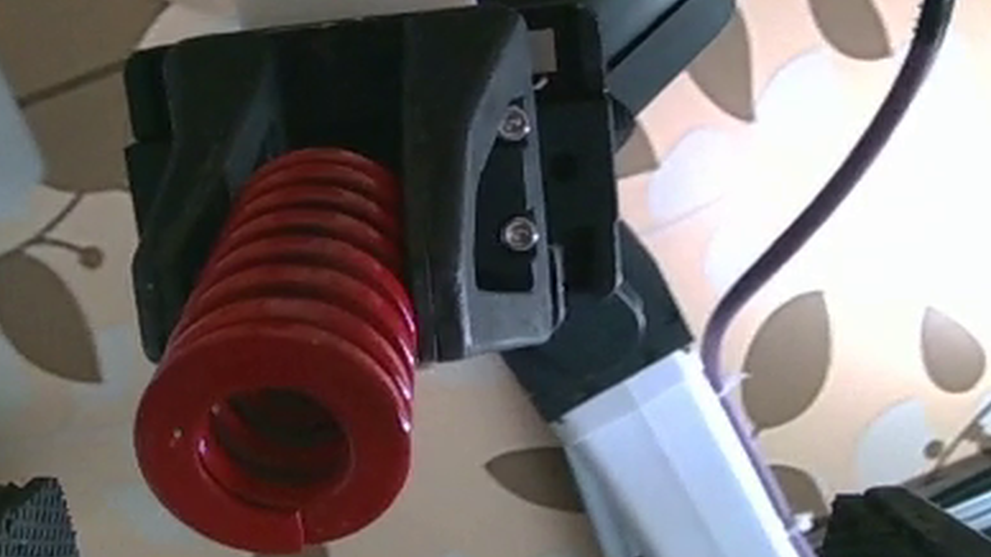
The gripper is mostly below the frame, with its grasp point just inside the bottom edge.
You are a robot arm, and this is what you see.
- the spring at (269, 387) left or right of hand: left
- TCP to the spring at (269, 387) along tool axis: 0.012 meters
